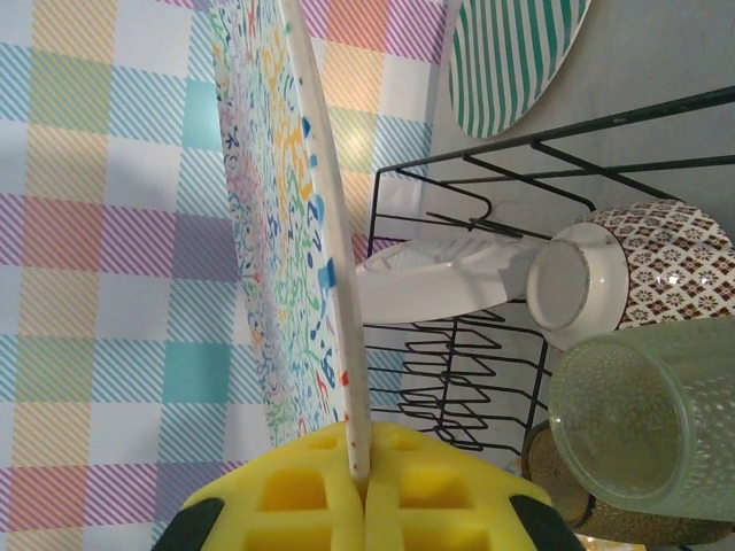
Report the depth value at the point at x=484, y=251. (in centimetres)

34.1 centimetres

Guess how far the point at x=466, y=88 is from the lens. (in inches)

21.3 inches

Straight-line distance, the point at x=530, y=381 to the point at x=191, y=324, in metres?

0.446 metres

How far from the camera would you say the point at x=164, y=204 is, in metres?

0.595 metres

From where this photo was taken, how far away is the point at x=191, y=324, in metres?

0.621 metres

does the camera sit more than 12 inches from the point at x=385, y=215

Yep

